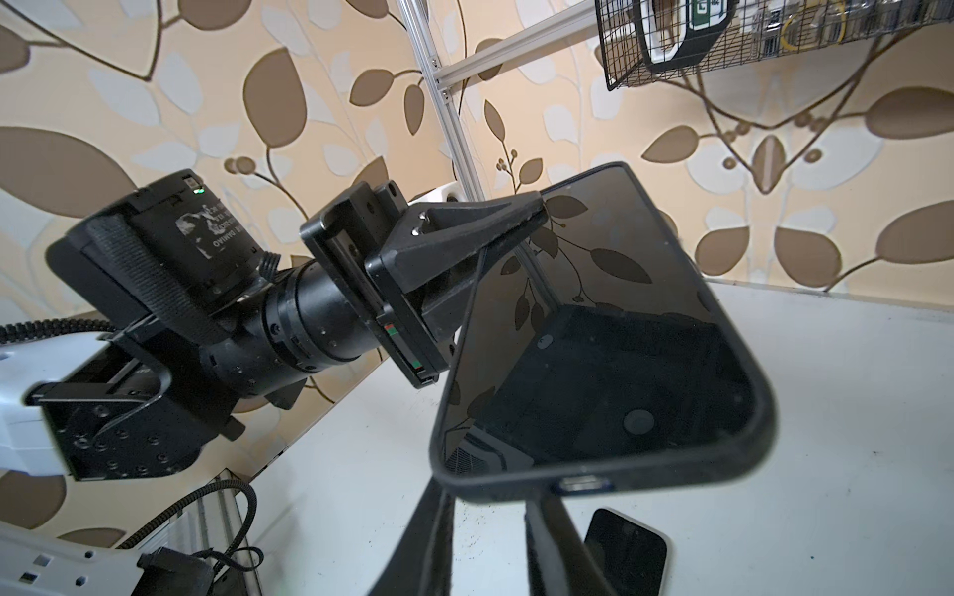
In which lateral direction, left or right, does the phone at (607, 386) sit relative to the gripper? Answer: The answer is right.
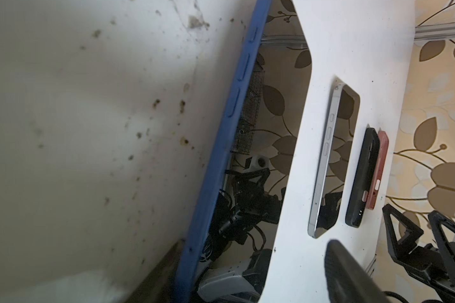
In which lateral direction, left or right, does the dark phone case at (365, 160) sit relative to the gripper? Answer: The answer is right.
